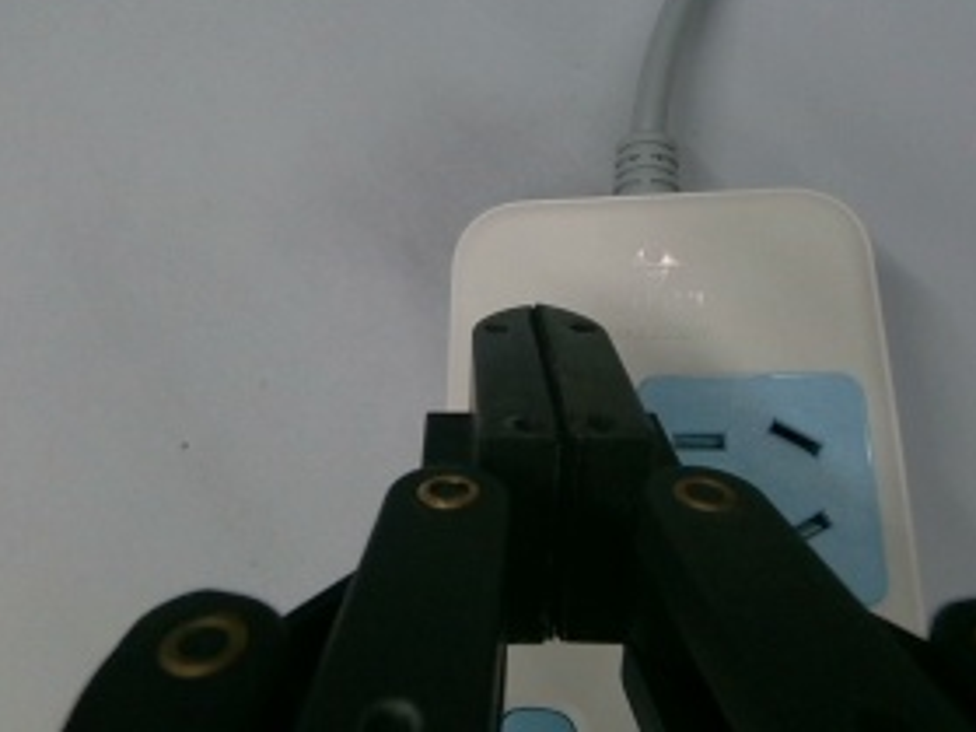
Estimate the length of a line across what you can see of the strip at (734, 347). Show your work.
Physical size ~ 7.5 cm
Edges: (475, 223), (901, 428)
Apparent size = sqrt((901 - 475)**2 + (428 - 223)**2) = 473 px
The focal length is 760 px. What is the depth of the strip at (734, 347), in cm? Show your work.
Depth = focal length * physical size / apparent size = 760 * 7.5 / 473 = 12.1 cm
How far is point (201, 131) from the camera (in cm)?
19.2
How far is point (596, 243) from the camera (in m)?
0.132
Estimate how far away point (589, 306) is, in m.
0.128
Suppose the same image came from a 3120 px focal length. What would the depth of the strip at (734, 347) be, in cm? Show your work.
Depth = focal length * physical size / apparent size = 3120 * 7.5 / 473 = 49.5 cm
